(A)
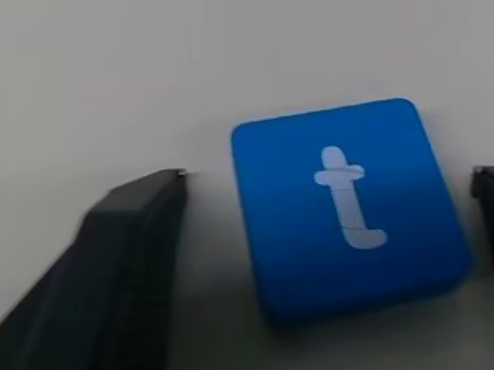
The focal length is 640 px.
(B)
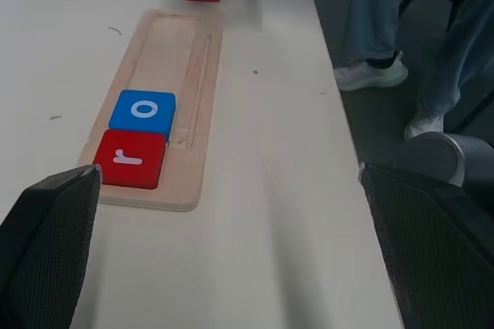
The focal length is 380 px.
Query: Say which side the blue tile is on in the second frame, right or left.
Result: left
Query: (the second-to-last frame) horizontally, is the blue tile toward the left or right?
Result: right
